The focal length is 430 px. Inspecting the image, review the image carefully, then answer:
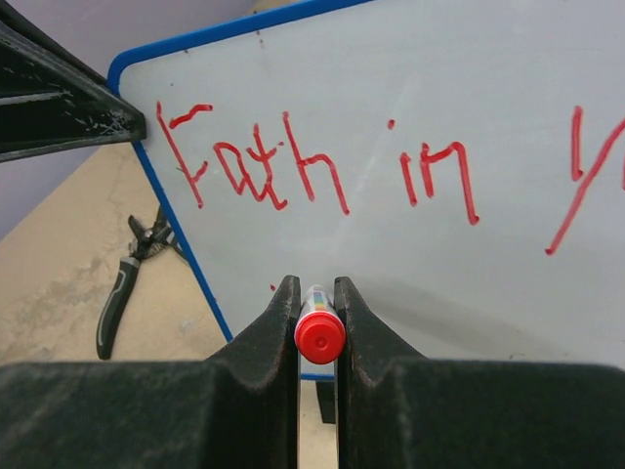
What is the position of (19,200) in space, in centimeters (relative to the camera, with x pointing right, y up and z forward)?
(-37.4, 4.3, 54.6)

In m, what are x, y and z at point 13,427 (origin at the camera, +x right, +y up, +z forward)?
(-0.023, -0.015, 0.033)

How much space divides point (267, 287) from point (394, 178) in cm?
9.9

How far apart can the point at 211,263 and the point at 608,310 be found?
0.200 m

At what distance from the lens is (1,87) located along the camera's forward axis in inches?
6.95

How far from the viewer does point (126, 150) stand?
55.5 centimetres

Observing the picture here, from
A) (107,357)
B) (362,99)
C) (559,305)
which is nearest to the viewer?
(362,99)

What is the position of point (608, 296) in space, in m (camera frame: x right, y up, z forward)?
(0.132, -0.027, 0.183)

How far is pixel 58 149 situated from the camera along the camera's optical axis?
194 millimetres

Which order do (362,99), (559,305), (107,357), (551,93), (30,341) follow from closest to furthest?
(551,93) → (362,99) → (559,305) → (107,357) → (30,341)

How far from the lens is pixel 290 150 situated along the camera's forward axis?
19.1 cm

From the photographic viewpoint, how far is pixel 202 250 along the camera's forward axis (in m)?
0.239

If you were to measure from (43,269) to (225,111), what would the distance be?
39.6 cm

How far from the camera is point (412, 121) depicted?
0.551 ft

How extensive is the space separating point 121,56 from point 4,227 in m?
0.478

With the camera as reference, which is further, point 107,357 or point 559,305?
point 107,357

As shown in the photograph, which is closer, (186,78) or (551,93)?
(551,93)

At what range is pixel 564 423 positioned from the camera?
0.106 ft

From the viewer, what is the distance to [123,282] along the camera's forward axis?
403 mm

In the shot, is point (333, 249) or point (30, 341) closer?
point (333, 249)

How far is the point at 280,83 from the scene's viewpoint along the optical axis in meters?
0.176

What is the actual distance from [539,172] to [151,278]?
34.8cm

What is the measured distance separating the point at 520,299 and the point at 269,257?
127mm
